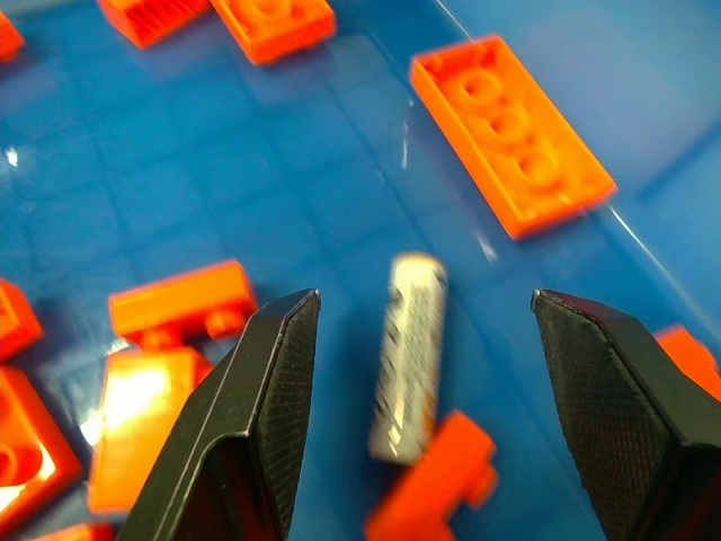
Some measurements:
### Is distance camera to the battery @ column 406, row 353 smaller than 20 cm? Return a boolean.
True

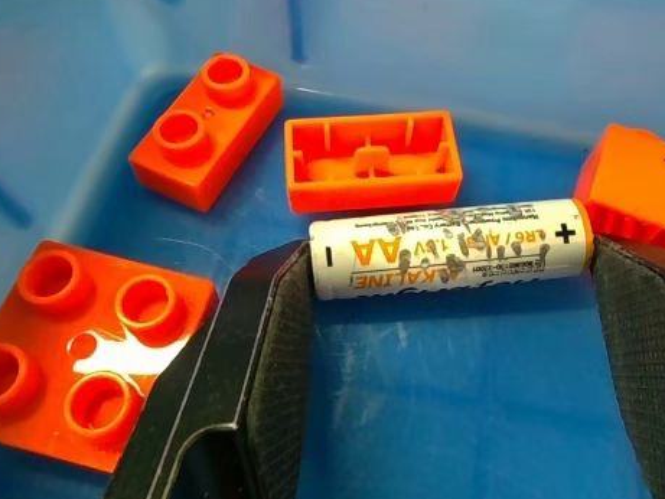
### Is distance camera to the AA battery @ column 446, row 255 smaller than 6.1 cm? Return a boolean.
False

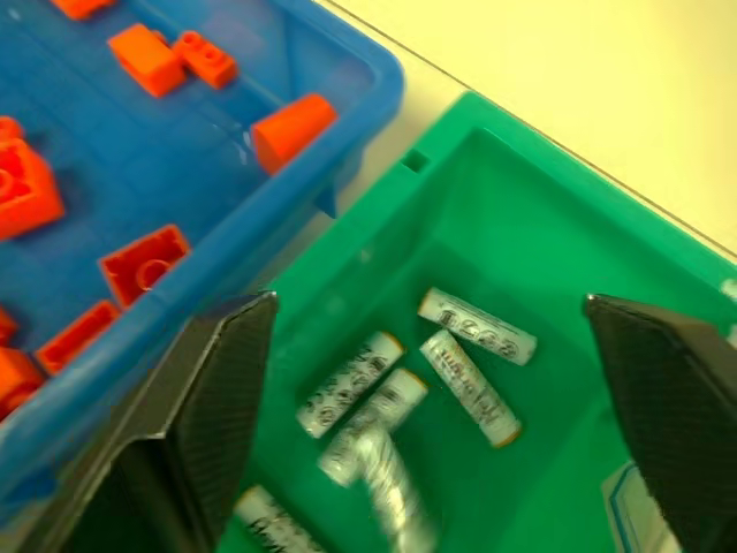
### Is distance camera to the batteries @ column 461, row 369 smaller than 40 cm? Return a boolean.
True

